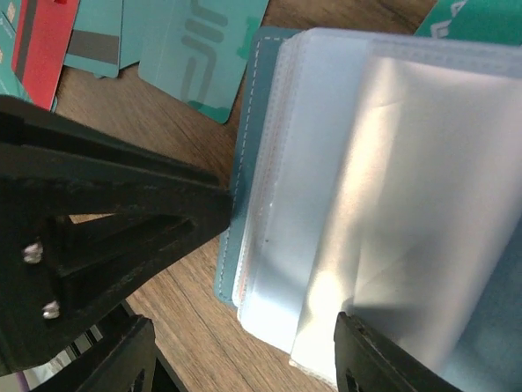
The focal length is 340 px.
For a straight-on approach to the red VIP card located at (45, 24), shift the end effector 11.4 cm to the left and 8.6 cm up.
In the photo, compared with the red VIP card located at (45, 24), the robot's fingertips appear lower.
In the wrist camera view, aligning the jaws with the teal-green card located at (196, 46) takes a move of 1.9 cm to the left and 7.3 cm up.
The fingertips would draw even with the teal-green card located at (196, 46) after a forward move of 7.6 cm.
